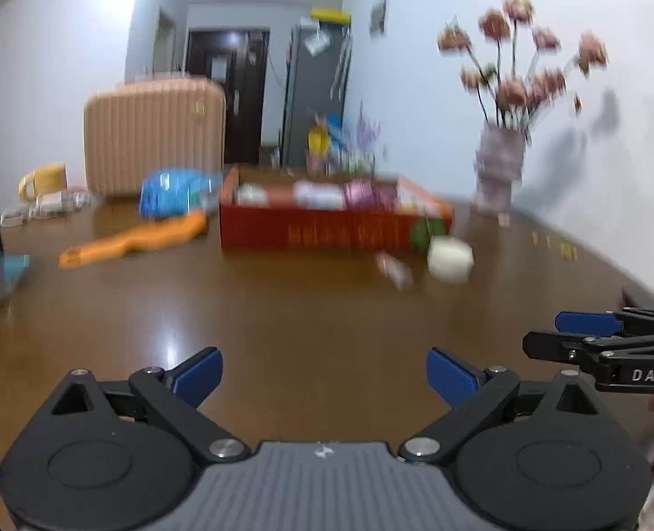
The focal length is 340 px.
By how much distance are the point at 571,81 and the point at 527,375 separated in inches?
34.68

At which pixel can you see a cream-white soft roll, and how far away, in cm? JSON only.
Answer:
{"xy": [449, 259], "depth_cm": 41.9}

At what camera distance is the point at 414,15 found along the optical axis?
4.909 ft

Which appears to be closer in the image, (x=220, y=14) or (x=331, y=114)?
(x=331, y=114)

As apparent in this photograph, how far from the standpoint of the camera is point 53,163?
84.43 inches

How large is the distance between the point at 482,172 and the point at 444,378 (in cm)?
79.1

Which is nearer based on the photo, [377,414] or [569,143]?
[377,414]

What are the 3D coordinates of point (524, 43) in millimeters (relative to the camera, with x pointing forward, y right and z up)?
(788, 658, 744)

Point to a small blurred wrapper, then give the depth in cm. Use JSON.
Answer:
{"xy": [395, 270], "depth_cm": 40.5}

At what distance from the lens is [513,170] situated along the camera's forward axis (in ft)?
2.38

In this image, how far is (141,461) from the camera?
48 mm

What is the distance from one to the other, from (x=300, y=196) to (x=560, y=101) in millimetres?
809

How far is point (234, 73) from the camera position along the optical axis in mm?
4042

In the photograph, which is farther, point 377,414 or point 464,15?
point 464,15

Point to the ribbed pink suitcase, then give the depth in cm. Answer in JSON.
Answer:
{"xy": [153, 135], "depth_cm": 55.6}

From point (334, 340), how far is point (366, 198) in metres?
0.34

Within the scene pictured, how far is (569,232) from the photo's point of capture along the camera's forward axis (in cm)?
74.2

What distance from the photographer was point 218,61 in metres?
3.90

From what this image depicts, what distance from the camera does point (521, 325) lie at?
333 millimetres

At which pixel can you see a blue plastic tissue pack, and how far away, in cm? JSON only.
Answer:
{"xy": [173, 192], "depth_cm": 51.7}

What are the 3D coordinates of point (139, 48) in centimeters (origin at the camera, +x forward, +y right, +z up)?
(220.1, -169.2, 197.2)
